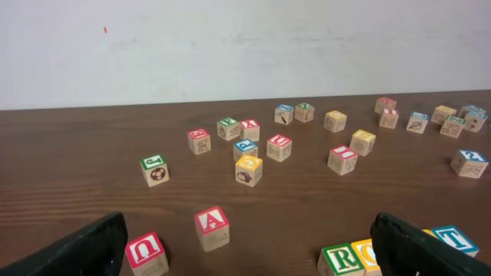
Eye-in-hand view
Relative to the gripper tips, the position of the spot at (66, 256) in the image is lower.
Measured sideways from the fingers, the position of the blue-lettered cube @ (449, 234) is 8.2 in to the right.
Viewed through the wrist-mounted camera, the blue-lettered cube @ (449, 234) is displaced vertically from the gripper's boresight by 5.0 in down.
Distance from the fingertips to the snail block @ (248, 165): 10.0 in.
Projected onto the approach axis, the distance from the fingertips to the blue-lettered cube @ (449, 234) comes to 4.5 in.
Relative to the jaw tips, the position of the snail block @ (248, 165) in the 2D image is higher.
